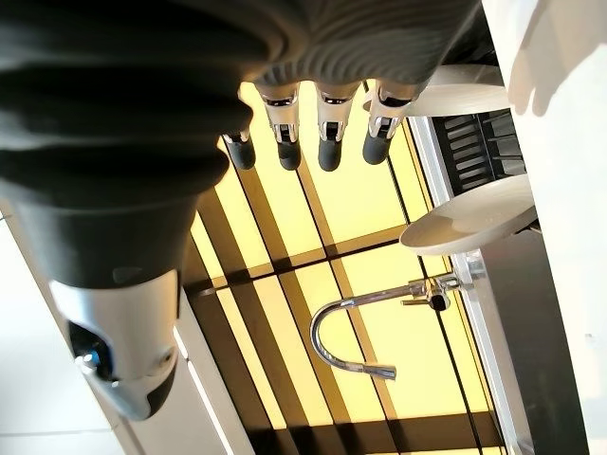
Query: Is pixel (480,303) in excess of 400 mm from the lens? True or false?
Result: true
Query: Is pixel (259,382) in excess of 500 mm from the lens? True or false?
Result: true
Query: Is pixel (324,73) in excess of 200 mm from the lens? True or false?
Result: false
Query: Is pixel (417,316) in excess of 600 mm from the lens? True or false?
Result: true
